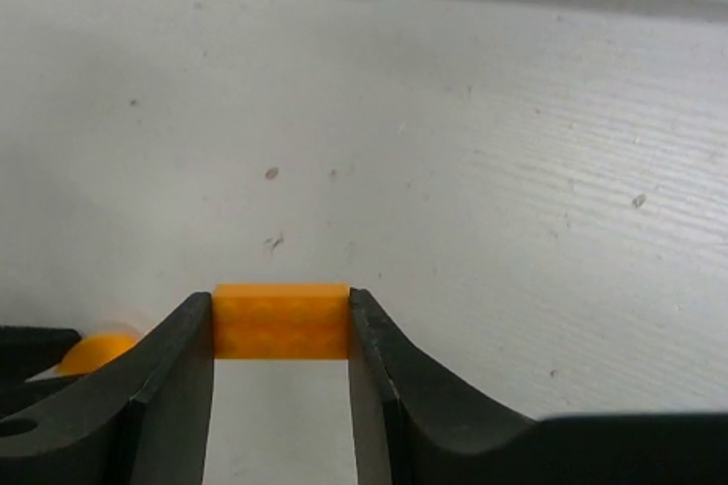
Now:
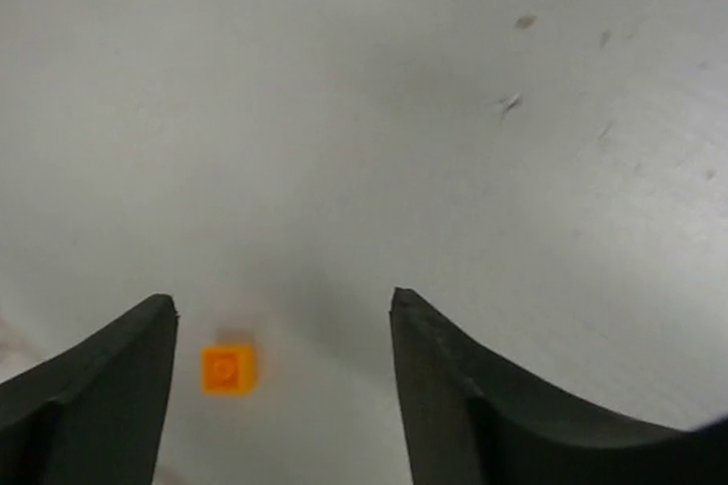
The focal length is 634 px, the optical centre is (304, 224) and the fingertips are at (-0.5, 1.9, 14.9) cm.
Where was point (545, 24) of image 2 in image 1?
[286, 172]
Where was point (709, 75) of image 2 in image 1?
[415, 193]
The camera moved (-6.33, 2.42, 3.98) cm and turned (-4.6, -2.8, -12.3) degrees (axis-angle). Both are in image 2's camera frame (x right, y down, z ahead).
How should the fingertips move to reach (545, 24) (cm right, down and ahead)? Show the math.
Same point in image 1: (286, 172)
Lens distortion: small
Without the rotation = (286, 172) rotated by (4.6, 2.8, 12.3) degrees = (334, 121)
Shift in x = 334 − 545 = -211 px
Pixels from centre = 334 − 304 = 30 px
Depth = (focal length × move right − pixels from centre × move ahead) ÷ shift = (634 × (-6.33) − 30 × 3.98) ÷ (-211) = (-4013.22 − 119.4) ÷ (-211) = -4132.62 ÷ (-211) = 19.6 cm
Right of the camera = (x − centre x) × depth ÷ focal length = (545 − 304) × 19.6 ÷ 634 = 7.5 cm
Down from the camera = (y − centre y) × depth ÷ focal length = (24 − 224) × 19.6 ÷ 634 = -6.2 cm
From the fingertips = (right, down, depth) − fingertips = (7.5, -6.2, 19.6) − (-0.5, 1.9, 14.9) = (8.0, -8.1, 4.7) cm
Is that point where the fingertips would close? no
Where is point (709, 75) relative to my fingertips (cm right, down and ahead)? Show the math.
Same point in image 1: (415, 193)
Lens distortion: small
Without the rotation = (415, 193) rotated by (4.6, 2.8, 12.3) degrees = (457, 170)
Shift in x = 457 − 709 = -252 px
Pixels from centre = 457 − 304 = 153 px
Depth = (focal length × move right − pixels from centre × move ahead) ÷ shift = (634 × (-6.33) − 153 × 3.98) ÷ (-252) = (-4013.22 − 608.94) ÷ (-252) = -4622.16 ÷ (-252) = 18.3 cm
Right of the camera ≈ 11.9 cm
Down from the camera ≈ -4.4 cm
From the fingertips = (right, down, depth) − fingertips = (11.9, -4.4, 18.3) − (-0.5, 1.9, 14.9) = (12.4, -6.3, 3.4) cm
Is that point where the fingertips would close? no
